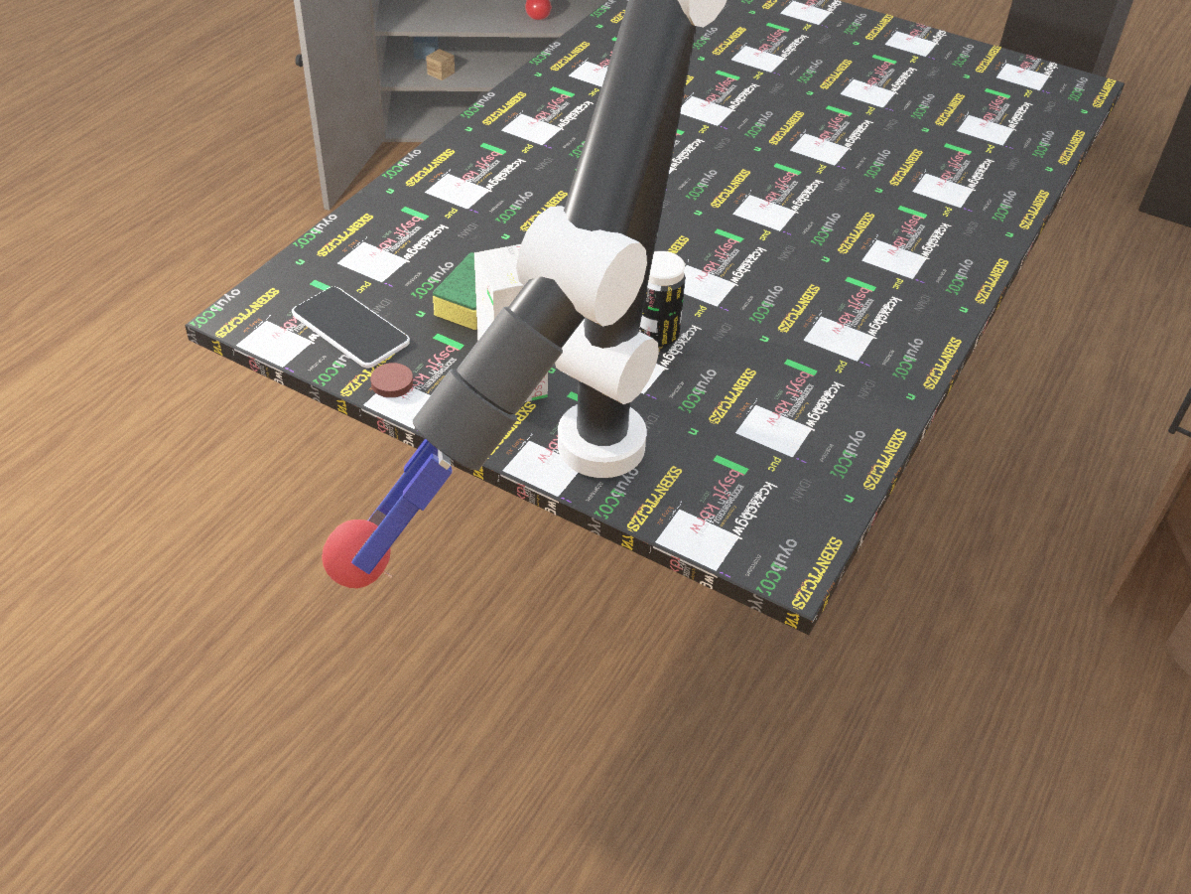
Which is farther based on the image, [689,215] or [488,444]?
[689,215]

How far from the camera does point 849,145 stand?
2012 millimetres

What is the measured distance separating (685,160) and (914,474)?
830 mm

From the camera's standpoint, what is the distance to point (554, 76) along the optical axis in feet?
6.986

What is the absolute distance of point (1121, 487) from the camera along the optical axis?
2.413 metres

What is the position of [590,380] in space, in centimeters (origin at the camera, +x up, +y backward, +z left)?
(7.4, -139.2, 0.6)

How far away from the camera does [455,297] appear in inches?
64.79

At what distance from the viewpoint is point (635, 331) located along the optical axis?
137.0 centimetres

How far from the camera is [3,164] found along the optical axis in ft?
9.961

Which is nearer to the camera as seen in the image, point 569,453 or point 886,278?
point 569,453

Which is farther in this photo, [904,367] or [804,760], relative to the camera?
[804,760]

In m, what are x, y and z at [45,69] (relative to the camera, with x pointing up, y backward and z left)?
(1.017, -3.353, 1.482)

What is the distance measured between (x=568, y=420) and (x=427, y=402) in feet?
1.258

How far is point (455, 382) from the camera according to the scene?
1.118 metres

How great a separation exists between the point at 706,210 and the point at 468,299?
0.436 meters

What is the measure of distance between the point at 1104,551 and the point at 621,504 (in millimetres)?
1244

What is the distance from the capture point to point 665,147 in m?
1.232
